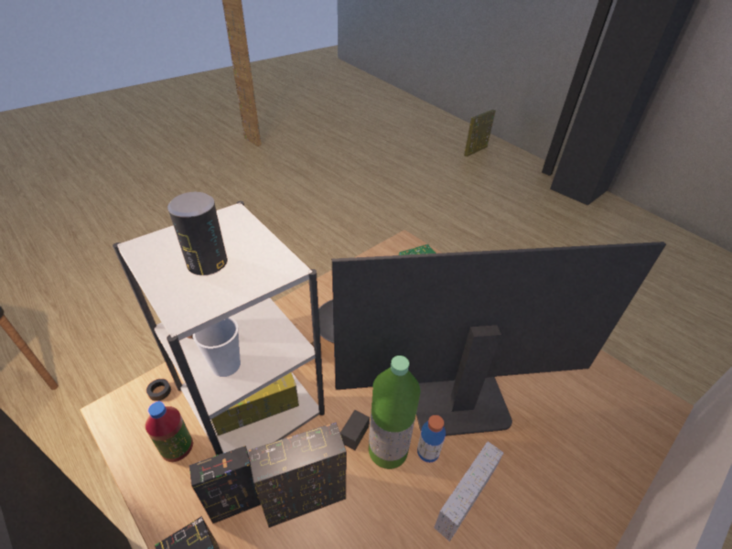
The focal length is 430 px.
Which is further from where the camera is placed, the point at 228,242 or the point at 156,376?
the point at 156,376

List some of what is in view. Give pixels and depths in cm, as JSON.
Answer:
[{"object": "bottle", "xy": [168, 432], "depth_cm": 84.3}, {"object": "monitor", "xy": [470, 317], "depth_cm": 83.2}, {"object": "box", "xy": [300, 473], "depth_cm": 72.2}]

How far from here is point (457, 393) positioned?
37.77 inches

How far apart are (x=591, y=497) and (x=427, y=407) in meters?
0.373

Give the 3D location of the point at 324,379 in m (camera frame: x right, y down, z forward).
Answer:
(-0.105, 0.263, 1.077)

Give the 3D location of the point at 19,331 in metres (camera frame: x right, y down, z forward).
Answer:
(-1.606, 0.265, 1.989)

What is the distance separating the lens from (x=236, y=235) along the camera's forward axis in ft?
2.567

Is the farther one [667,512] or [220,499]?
[220,499]

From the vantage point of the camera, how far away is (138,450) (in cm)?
92.6

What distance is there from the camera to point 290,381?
95.4 cm

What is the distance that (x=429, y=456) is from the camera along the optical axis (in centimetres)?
90.6

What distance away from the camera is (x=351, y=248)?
2.536 m

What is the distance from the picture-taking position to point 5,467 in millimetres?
716

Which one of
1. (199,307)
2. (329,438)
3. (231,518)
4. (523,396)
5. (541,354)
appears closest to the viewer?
(199,307)

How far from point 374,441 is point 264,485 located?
245 mm

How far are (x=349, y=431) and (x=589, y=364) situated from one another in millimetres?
574

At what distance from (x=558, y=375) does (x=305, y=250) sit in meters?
1.690

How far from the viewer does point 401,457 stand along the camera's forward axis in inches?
35.11
